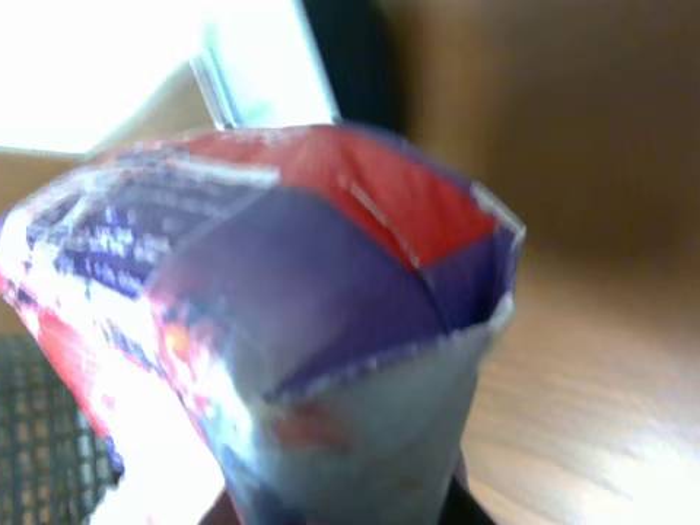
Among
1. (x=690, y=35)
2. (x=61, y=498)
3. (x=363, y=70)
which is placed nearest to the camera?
(x=690, y=35)

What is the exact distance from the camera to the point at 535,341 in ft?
0.71

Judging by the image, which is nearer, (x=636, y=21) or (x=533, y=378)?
(x=636, y=21)

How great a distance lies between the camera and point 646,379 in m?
0.18

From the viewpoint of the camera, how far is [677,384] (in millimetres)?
176

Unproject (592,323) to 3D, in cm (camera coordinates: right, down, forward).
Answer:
(9.9, 2.5, 19.8)

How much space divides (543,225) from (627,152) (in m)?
0.04

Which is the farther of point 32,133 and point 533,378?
point 32,133

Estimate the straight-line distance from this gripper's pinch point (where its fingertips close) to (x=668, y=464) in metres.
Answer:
0.15

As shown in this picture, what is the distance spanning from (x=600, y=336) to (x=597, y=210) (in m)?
0.05

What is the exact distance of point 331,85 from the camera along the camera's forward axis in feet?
0.74

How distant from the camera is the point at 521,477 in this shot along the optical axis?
22.1 cm

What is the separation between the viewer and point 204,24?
27.6 cm

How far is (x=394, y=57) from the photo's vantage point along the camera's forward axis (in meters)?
0.28

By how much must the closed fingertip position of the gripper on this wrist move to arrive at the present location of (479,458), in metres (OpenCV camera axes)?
(0.069, 0.063, 0.143)

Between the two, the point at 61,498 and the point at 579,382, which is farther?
the point at 61,498

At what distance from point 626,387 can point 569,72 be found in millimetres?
131

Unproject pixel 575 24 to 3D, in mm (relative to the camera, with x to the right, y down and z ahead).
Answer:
(95, -101, 202)

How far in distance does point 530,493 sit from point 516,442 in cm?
2.2

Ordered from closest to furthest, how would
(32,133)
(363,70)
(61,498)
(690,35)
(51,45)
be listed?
1. (690,35)
2. (363,70)
3. (51,45)
4. (32,133)
5. (61,498)

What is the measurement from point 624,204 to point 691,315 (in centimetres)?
4.6

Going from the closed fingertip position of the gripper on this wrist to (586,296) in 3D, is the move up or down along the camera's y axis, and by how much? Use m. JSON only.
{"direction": "up", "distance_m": 0.020}

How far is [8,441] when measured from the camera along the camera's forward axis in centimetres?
70.8

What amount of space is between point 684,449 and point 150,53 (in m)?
0.43

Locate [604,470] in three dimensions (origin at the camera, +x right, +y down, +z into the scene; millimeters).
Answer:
(102, 83, 194)

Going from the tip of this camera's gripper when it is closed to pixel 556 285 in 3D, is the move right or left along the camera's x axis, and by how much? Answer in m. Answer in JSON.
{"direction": "right", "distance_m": 0.094}

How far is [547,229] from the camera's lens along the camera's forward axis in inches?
8.35
